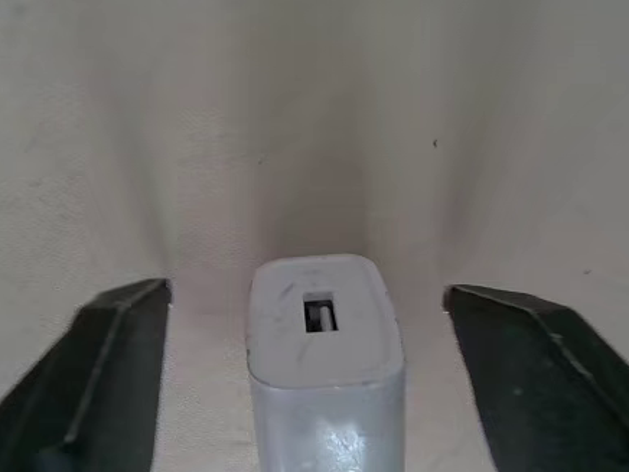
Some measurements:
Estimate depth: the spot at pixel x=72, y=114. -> ~3.9 in
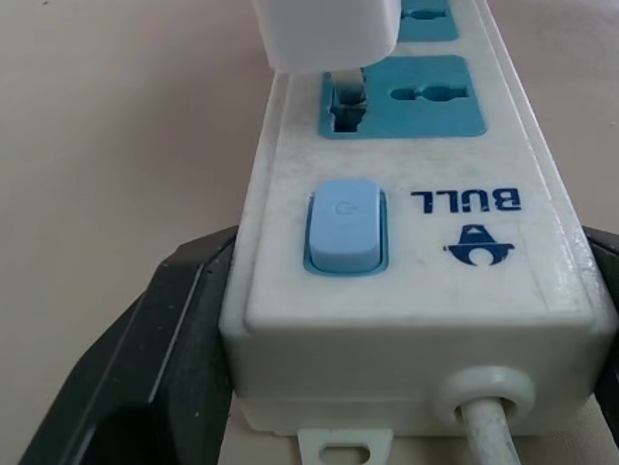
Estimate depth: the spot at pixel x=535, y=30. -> ~7.8 in
